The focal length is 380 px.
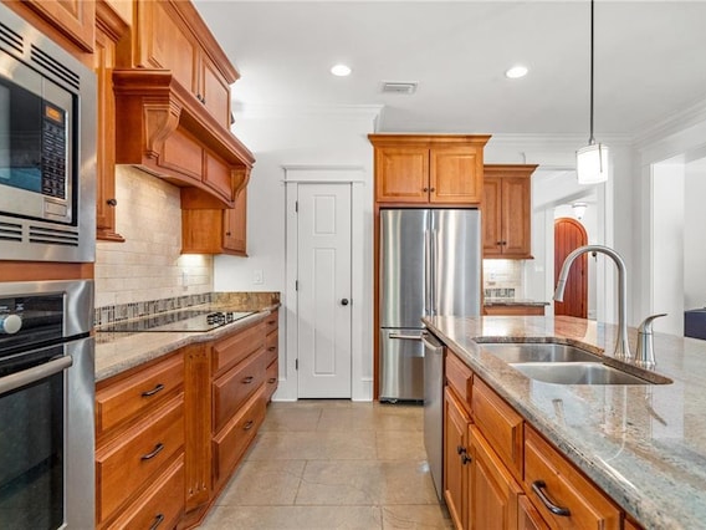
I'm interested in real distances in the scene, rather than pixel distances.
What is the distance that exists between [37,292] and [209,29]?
7.67 feet

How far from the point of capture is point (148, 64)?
6.15 ft

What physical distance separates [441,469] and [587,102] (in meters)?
3.50

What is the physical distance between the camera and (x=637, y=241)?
446cm

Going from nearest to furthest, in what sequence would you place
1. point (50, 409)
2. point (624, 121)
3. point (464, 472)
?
point (50, 409) → point (464, 472) → point (624, 121)

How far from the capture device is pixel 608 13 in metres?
2.32

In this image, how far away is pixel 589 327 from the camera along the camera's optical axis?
2.04 metres

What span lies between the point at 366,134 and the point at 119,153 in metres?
2.39

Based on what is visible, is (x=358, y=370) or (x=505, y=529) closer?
(x=505, y=529)

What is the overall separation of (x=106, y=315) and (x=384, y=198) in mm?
2441

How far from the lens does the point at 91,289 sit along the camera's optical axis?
108 centimetres

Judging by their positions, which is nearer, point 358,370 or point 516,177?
point 358,370

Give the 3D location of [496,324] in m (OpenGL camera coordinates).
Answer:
(0.84, -0.34, -2.21)

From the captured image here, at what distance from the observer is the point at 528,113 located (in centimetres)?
384

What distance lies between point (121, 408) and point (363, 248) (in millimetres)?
2652

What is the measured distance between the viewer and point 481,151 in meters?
3.68

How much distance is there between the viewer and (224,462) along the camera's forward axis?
6.81 ft

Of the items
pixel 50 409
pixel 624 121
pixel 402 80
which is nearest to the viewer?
pixel 50 409

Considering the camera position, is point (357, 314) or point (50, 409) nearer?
point (50, 409)

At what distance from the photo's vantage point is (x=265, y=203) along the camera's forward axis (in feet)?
12.3

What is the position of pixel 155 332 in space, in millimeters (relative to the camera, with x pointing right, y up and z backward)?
(-943, -325, -1884)

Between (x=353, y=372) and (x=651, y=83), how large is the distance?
3.68 metres

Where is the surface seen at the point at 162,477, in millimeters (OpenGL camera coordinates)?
(-761, -848, -1571)
